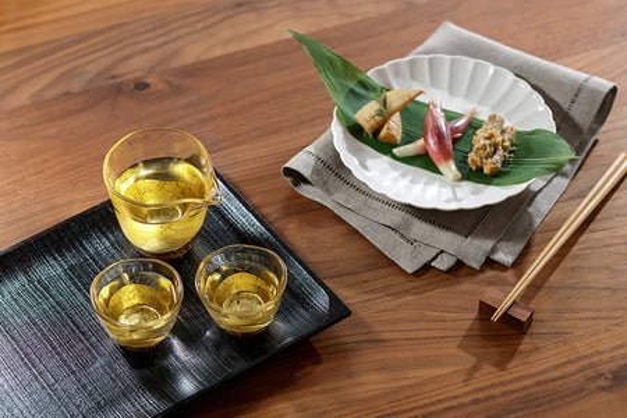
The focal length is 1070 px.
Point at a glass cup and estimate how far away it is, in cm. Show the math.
Position in the image: (160, 190)
Opposite edges: (152, 128), (170, 258)
Size in pixels = √((170 − 152)² + (258 − 128)²) = 131 px
True size ≈ 10.6 cm
Distance from the camera = focal length × true size ÷ size in pixels = 1070 × 10.6 ÷ 131 = 86.6 cm
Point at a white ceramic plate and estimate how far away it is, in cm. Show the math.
Position in the image: (454, 96)
Opposite edges: (362, 180), (521, 80)
Size in pixels = √((521 − 362)² + (180 − 80)²) = 188 px
True size ≈ 17.3 cm
Distance from the camera = focal length × true size ÷ size in pixels = 1070 × 17.3 ÷ 188 = 98.5 cm
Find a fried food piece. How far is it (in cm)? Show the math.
Position in the image: (492, 145)
Opposite edges: (482, 169), (502, 117)
Size in pixels = √((502 − 482)² + (169 − 117)²) = 56 px
True size ≈ 4.8 cm
Distance from the camera = focal length × true size ÷ size in pixels = 1070 × 4.8 ÷ 56 = 91.7 cm
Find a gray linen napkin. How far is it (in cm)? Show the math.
Position in the image: (461, 226)
Opposite edges: (353, 226), (615, 89)
Size in pixels = √((615 − 353)² + (226 − 89)²) = 296 px
True size ≈ 25.6 cm
Distance from the camera = focal length × true size ÷ size in pixels = 1070 × 25.6 ÷ 296 = 92.5 cm
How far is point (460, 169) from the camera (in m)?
0.932
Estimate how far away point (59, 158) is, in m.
0.975
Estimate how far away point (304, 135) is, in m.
0.998
